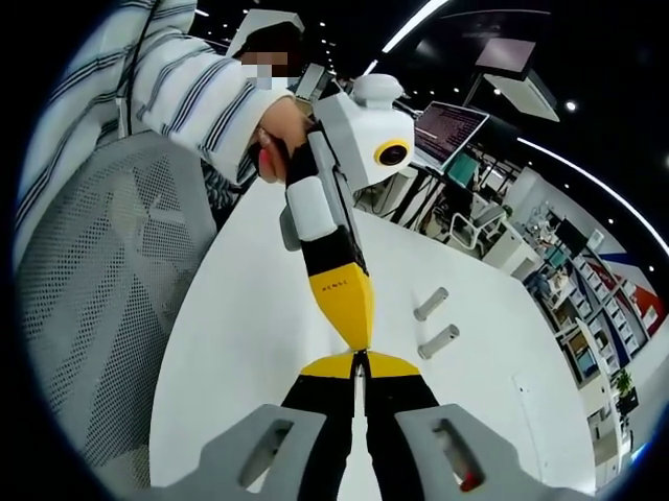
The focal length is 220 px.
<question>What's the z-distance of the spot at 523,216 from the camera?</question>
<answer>423 cm, roughly.</answer>
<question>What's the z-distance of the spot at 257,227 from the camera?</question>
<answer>34 cm, roughly.</answer>
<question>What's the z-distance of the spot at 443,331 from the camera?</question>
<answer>26 cm, roughly.</answer>
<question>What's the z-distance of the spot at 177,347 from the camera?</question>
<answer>15 cm, roughly.</answer>
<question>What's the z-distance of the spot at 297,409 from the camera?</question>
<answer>6 cm, roughly.</answer>
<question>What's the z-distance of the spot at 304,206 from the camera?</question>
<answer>11 cm, roughly.</answer>
